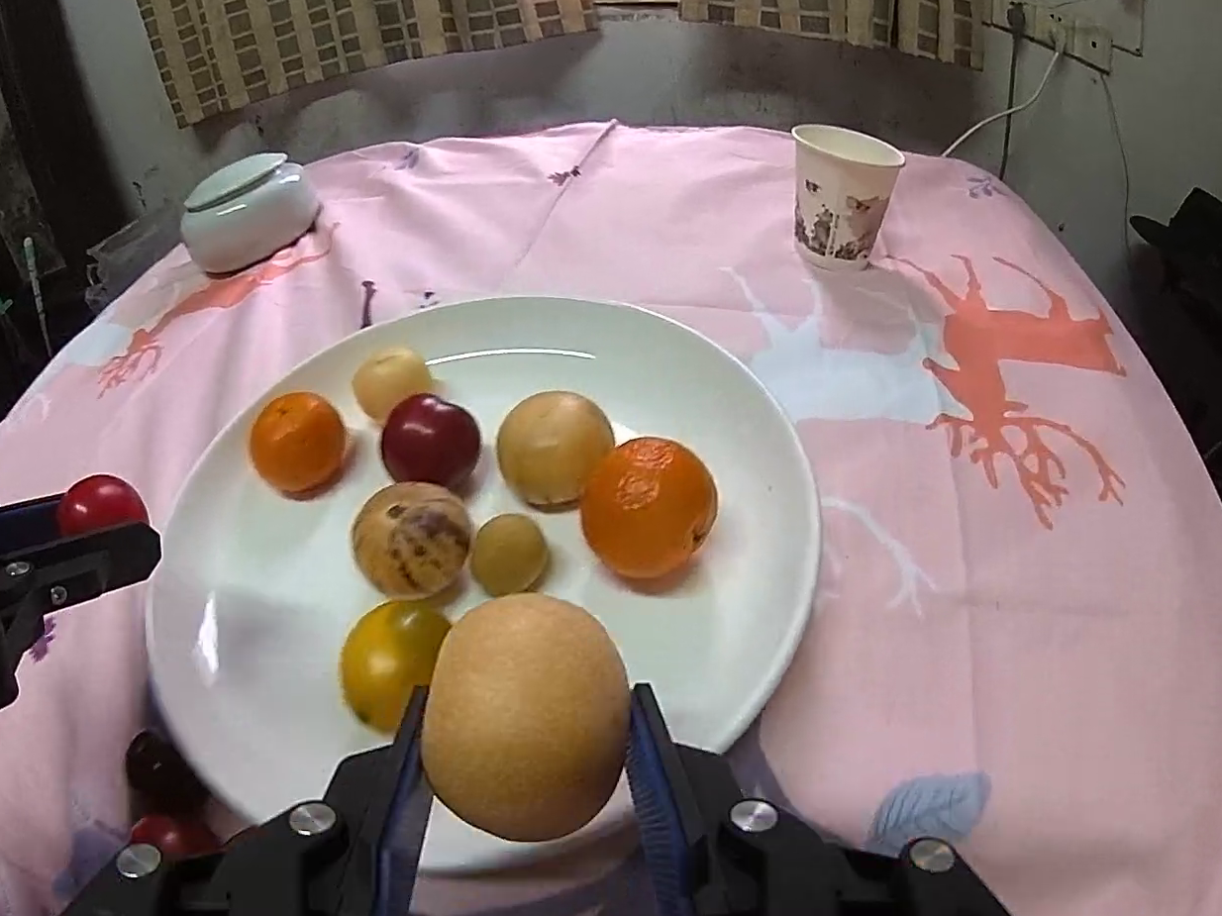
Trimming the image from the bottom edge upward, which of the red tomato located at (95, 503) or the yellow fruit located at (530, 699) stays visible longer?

the red tomato

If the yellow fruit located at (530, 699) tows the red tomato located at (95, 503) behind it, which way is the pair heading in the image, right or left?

right

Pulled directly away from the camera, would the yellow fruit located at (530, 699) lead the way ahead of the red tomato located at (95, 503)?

no

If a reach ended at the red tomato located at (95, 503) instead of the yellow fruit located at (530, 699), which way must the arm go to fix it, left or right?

right

